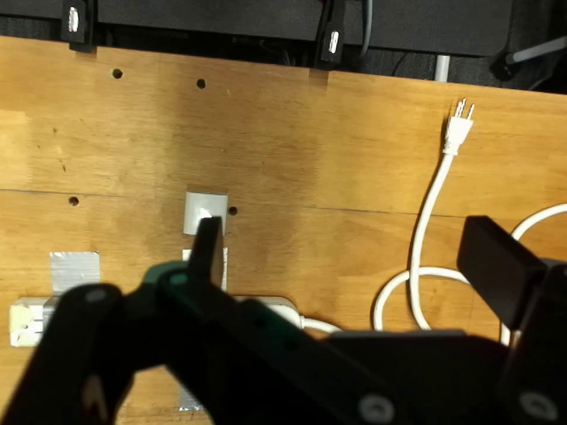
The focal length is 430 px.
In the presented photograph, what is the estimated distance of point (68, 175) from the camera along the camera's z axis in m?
0.425

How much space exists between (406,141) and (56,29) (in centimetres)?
36.8

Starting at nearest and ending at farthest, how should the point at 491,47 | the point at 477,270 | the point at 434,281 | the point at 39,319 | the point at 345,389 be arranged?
the point at 345,389 → the point at 477,270 → the point at 39,319 → the point at 491,47 → the point at 434,281

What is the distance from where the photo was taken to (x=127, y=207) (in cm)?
43.9

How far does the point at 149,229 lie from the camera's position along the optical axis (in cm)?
44.6

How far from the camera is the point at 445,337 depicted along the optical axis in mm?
95

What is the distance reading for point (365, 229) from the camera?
18.95 inches

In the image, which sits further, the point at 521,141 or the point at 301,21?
the point at 521,141

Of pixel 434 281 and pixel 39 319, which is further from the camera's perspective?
pixel 434 281

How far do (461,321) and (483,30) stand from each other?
1.075 ft

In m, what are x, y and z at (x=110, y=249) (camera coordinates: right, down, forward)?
(-0.180, 0.038, 0.444)

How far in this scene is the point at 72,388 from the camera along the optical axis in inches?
3.01

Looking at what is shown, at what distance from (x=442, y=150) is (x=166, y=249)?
1.036ft

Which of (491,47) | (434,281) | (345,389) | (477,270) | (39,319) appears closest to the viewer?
(345,389)

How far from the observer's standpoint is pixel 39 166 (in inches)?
16.55

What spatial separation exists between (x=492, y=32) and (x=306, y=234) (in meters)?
0.288

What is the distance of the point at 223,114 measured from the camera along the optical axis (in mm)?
436

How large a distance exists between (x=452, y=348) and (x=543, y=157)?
1.601 ft

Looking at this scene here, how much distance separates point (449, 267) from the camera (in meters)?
0.505

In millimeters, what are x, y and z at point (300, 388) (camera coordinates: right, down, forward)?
(3, 30, 73)

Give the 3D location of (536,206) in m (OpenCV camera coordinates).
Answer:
(0.291, -0.007, 0.506)

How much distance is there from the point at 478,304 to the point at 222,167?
34.3 cm

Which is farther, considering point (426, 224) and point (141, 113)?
point (426, 224)
